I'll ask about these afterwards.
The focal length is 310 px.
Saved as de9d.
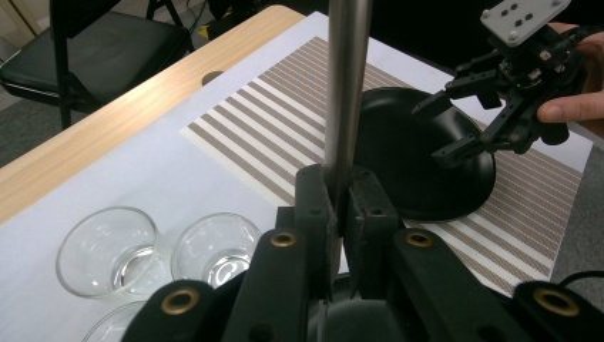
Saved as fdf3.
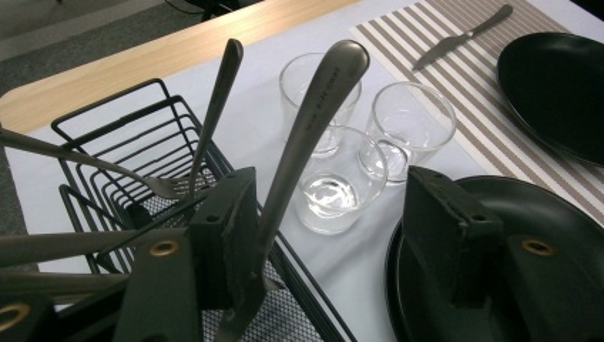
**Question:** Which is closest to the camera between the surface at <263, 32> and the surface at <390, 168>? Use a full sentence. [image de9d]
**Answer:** Comparing the surface at <263, 32> and the surface at <390, 168>, the smaller distance from the camera belongs to the surface at <390, 168>.

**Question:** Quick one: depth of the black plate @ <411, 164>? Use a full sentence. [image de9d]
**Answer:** The black plate @ <411, 164> has a depth from the camera of 0.399 m.

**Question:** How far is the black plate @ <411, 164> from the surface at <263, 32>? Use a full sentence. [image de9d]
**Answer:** The segment joining the black plate @ <411, 164> and the surface at <263, 32> has a length of 0.375 m.

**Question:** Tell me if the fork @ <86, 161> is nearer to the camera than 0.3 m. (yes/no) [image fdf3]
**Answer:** Yes

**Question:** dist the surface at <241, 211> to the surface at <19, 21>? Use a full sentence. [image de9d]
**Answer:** The distance from the surface at <241, 211> to the surface at <19, 21> is 1.428 m.

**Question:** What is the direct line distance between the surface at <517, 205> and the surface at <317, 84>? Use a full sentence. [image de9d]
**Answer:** In the real scene, the surface at <517, 205> and the surface at <317, 84> are separated by 0.318 m, point to point.

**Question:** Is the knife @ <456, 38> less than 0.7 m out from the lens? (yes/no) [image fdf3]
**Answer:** Yes

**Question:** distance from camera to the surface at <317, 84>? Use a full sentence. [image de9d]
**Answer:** The surface at <317, 84> has a depth from the camera of 0.479 m.

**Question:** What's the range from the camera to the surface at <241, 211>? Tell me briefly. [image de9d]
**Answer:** The surface at <241, 211> sits 0.355 m from the camera.

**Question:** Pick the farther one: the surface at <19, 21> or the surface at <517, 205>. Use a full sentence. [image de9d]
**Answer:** As for the surface at <19, 21> and the surface at <517, 205>, the farther away is the surface at <19, 21>.

